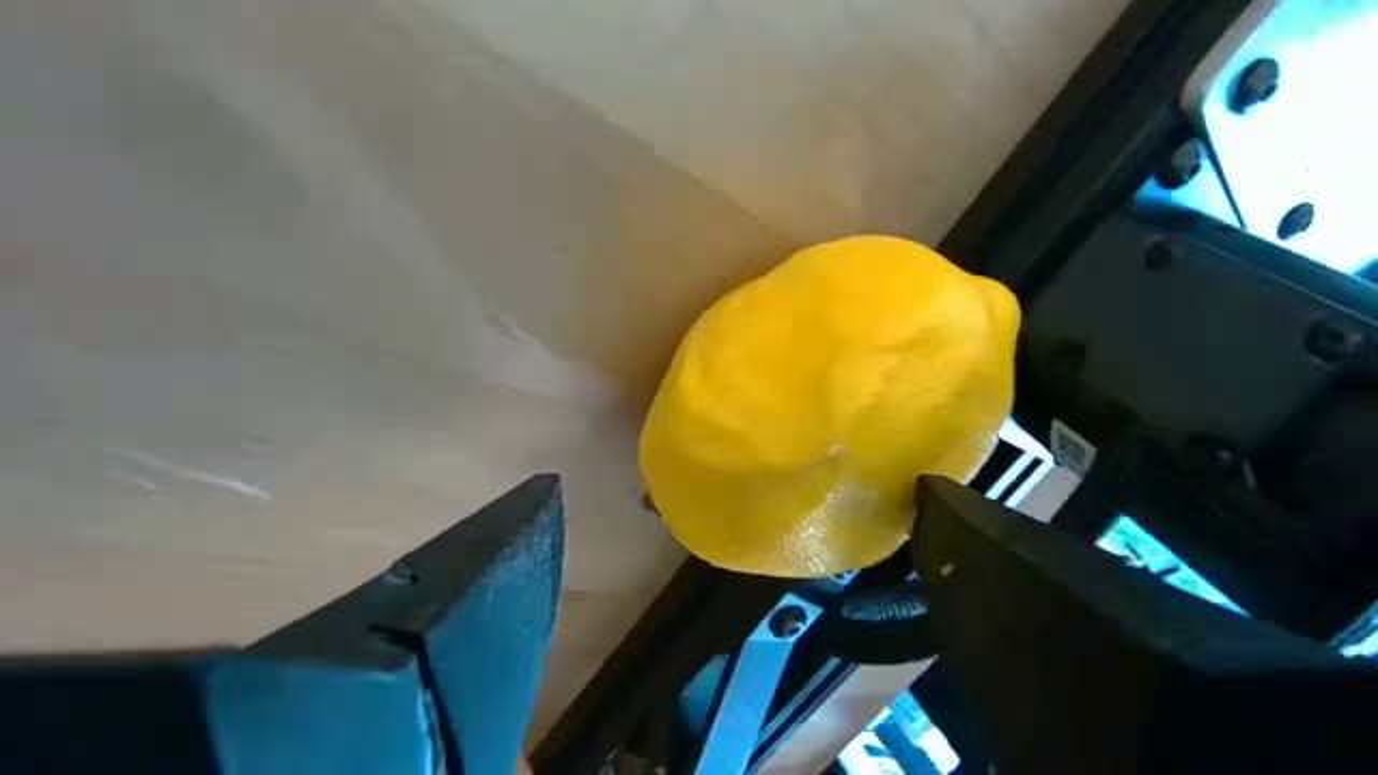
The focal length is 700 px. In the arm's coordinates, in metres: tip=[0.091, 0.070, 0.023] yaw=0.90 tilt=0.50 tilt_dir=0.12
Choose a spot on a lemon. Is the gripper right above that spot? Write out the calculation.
Lemon: pixel (838, 403)
Going straight down, the gripper lands at: (755, 503)
Error right in the picture ≈ 0.011 m
Error up in the picture ≈ 0.018 m
Picture right, in the arm's axes = (cos(yaw), sin(yaw)) = (cos(0.90), sin(0.90)) = (0.622, 0.783)
Picture up, in the arm's axes = (-sin(yaw), cos(yaw)) = (-0.783, 0.622)
Move = error right × picture right + error up × picture up = 0.011 × (0.622, 0.783) + 0.018 × (-0.783, 0.622) = (-0.007, 0.020) m
New position = tip + move = (0.091, 0.070) + (-0.007, 0.020) = (0.084, 0.090) m
Distance to move = √((-0.007)² + 0.020²) = 0.021 m
Lined up (within 0.02 m)? 0.021 ≥ 0.02, so no
